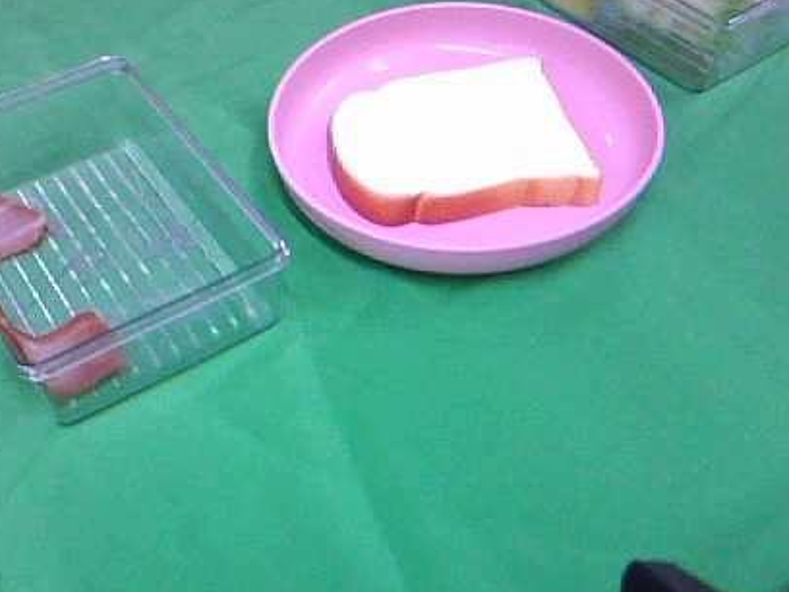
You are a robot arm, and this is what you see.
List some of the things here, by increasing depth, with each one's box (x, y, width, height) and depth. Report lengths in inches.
1. bread slice: [329, 56, 272, 170]; 19.9 in
2. pink plate: [269, 2, 396, 273]; 21.1 in

